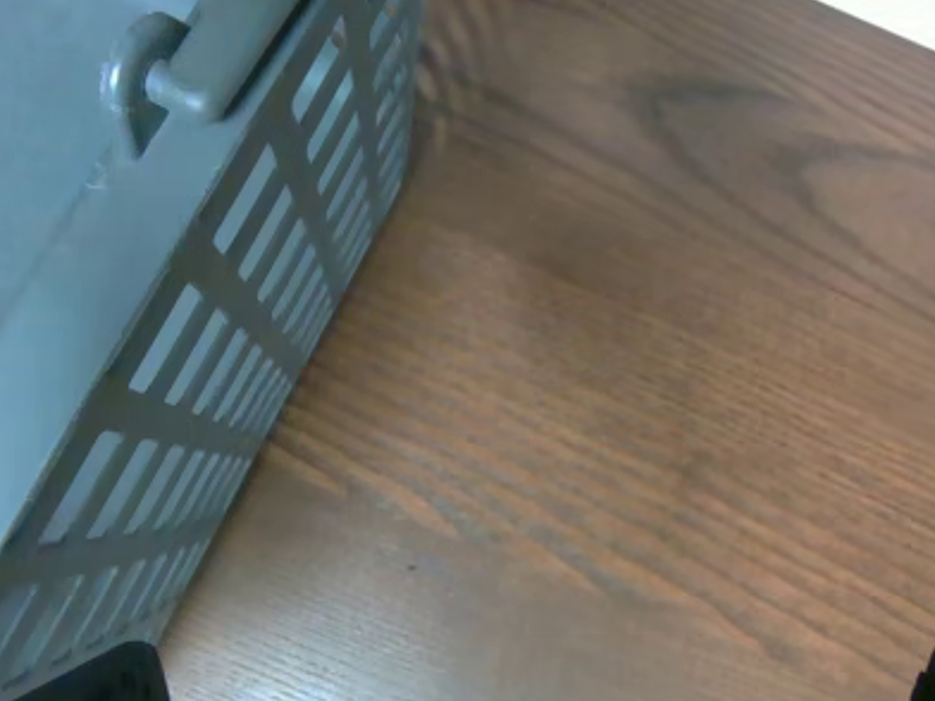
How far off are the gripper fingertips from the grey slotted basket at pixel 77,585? 14.8 cm.
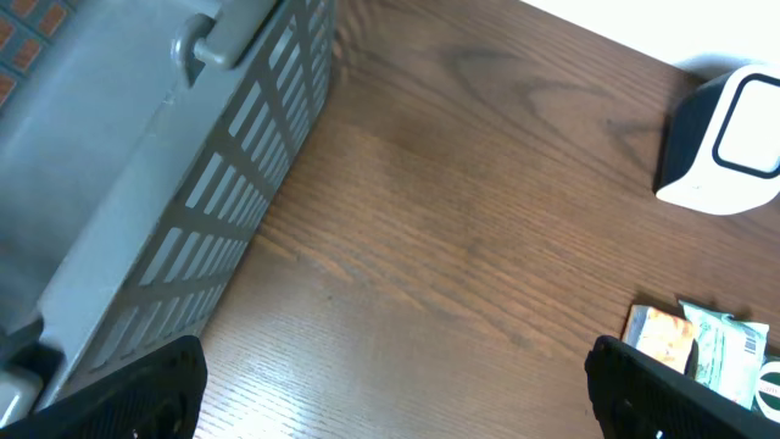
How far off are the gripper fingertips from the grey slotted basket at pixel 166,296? 14.9 cm.
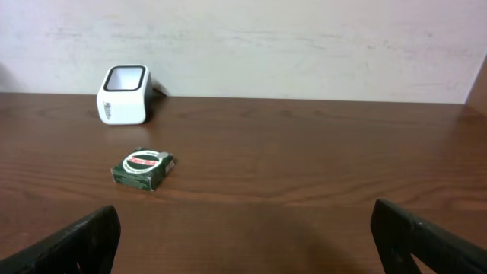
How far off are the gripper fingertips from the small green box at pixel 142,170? 27.1 cm.
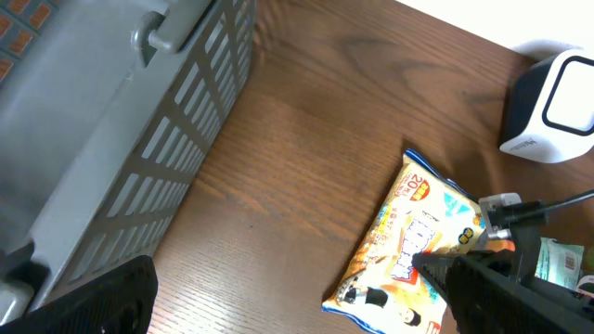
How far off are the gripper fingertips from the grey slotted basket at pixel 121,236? 15.2 cm.
